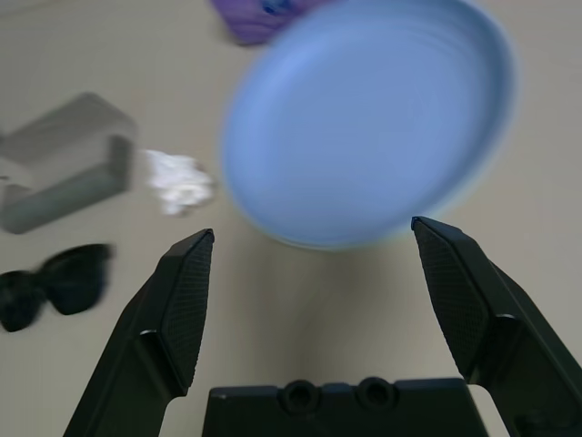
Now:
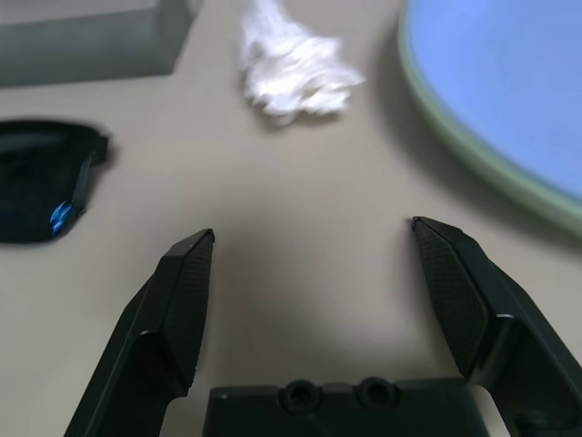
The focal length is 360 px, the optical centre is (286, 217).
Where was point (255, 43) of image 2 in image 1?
[154, 173]
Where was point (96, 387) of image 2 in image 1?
on the gripper
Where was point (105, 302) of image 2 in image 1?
hidden
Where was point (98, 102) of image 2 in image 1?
[92, 221]
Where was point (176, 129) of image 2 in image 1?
[134, 227]
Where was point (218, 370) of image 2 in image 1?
hidden
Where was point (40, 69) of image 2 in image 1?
[57, 210]
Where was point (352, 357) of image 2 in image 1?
[227, 323]
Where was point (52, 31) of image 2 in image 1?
[55, 192]
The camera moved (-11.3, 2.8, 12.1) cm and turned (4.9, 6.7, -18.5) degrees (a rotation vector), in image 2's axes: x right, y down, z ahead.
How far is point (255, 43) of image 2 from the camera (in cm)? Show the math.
In image 1: (154, 173)
Lens distortion: small
Corrected for the turn = (154, 173) rotated by (-4.9, -6.7, 18.5) degrees = (124, 154)
Disparity in x = 124 - 255 = -131 px
Pixels from centre = 124 - 286 = -162 px
Depth = (focal length * move right - pixels from centre * move ahead) / disparity = (360 * (-11.3) - (-162) * 12.1) / (-131) = (-4068 - (-1960.2)) / (-131) = -2107.8 / (-131) = 16.1 cm
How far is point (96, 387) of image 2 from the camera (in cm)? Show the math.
In image 1: it moves with the camera, so can't triangulate
Estimated depth: about 6.8 cm
